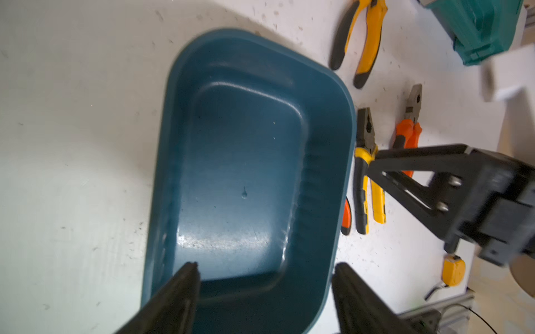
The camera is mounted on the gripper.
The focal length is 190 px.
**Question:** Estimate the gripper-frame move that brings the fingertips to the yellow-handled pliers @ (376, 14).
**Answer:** Right by 144 mm, up by 144 mm and forward by 240 mm.

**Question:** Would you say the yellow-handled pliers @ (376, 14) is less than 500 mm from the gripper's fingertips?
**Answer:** Yes.

